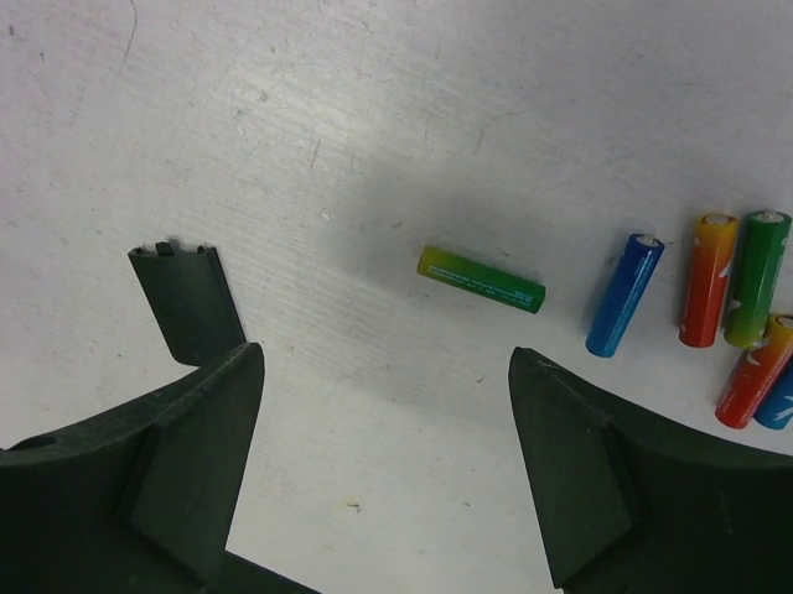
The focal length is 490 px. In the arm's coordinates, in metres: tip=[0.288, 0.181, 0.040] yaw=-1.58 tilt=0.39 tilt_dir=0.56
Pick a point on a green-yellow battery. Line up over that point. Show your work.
Green-yellow battery: at (439, 265)
Going straight down, the gripper lands at: (407, 295)
Error right in the image ~ 0.012 m
Error up in the image ~ 0.019 m
Image right, in the arm's axes = (cos(yaw), sin(yaw)) = (cos(-1.58), sin(-1.58)) = (-0.009, -1.000)
Image up, in the arm's axes = (-sin(yaw), cos(yaw)) = (1.000, -0.009)
Move = error right * image right + error up * image up = 0.012 * (-0.009, -1.000) + 0.019 * (1.000, -0.009) = (0.019, -0.012) m
Goal = tip + move = (0.288, 0.181) + (0.019, -0.012) = (0.307, 0.169) m
Distance to move = sqrt(0.019**2 + (-0.012)**2) = 0.022 m
Lined up before moving (within 0.02 m)? 0.022 >= 0.02, so no
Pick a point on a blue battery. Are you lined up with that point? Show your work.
Blue battery: at (642, 253)
Going straight down, the gripper lands at: (407, 295)
Error right in the image ~ 0.073 m
Error up in the image ~ 0.031 m
Image right, in the arm's axes = (cos(yaw), sin(yaw)) = (cos(-1.58), sin(-1.58)) = (-0.009, -1.000)
Image up, in the arm's axes = (-sin(yaw), cos(yaw)) = (1.000, -0.009)
Move = error right * image right + error up * image up = 0.073 * (-0.009, -1.000) + 0.031 * (1.000, -0.009) = (0.030, -0.073) m
Goal = tip + move = (0.288, 0.181) + (0.030, -0.073) = (0.318, 0.108) m
Distance to move = sqrt(0.030**2 + (-0.073)**2) = 0.079 m
Lined up (within 0.02 m)? 0.079 >= 0.02, so no
